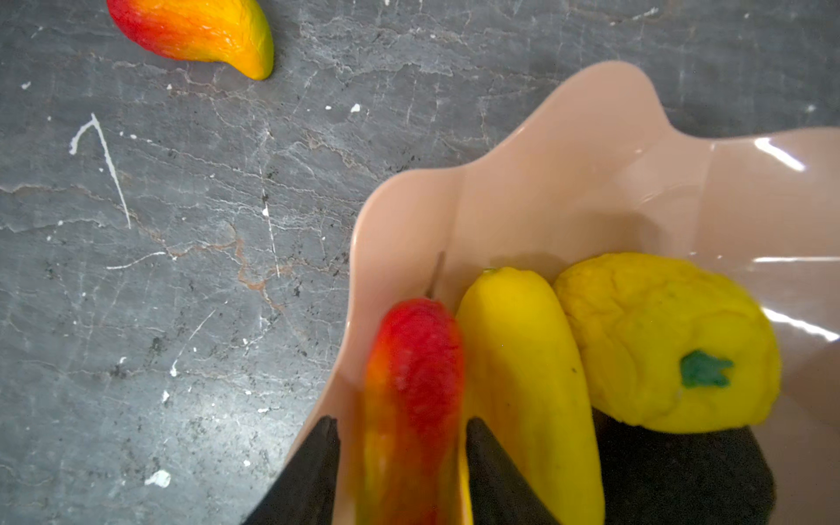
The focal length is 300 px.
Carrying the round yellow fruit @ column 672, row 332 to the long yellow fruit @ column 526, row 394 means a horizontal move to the left in the frame.
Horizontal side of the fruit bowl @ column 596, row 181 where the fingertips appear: left
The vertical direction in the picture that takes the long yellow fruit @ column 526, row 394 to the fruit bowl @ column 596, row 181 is up.
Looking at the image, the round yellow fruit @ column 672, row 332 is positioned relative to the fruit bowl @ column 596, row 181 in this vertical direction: down.
